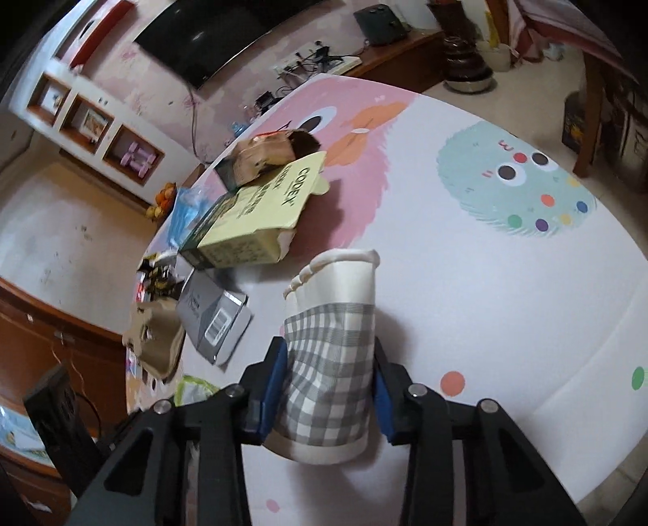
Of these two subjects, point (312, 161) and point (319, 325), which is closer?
point (319, 325)

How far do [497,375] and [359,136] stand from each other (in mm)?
224

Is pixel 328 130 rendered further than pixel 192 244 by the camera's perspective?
Yes

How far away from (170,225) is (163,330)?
148 millimetres

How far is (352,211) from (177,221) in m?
0.257

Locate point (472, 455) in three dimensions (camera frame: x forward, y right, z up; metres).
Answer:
(0.054, 0.047, -0.057)

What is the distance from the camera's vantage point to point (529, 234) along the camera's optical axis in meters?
0.100

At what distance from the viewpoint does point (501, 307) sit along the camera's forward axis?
99 mm

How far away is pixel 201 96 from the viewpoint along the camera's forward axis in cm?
105.7

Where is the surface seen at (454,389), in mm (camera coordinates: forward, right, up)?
(98, 61, -53)

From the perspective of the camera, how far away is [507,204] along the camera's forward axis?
112 mm

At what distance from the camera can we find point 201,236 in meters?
0.201

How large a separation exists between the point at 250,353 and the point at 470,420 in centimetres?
15.6

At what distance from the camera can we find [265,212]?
0.162 m

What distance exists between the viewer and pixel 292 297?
12.7cm

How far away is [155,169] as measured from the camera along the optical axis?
119.7 centimetres

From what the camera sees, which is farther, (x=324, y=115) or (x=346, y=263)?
(x=324, y=115)
